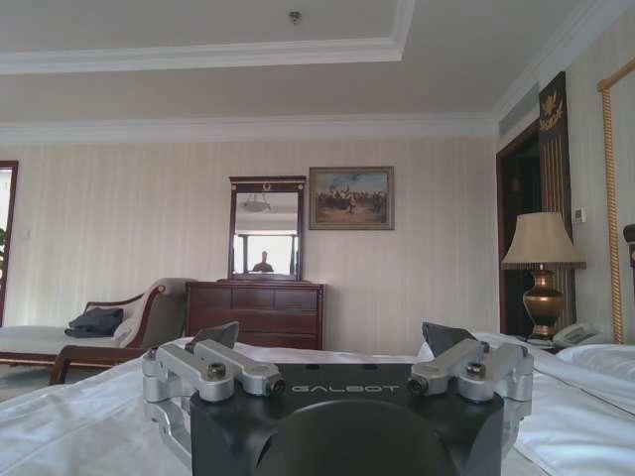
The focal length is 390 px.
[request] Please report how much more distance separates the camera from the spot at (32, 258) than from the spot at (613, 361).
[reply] approximately 8.5 ft
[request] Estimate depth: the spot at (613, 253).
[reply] approximately 6.4 ft
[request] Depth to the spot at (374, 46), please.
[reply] approximately 9.1 ft
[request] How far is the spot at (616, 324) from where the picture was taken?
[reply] approximately 6.3 ft
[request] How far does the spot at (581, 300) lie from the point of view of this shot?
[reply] approximately 7.3 ft
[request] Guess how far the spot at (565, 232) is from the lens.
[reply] approximately 7.2 ft
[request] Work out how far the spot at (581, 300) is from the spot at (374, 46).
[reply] approximately 7.0 ft
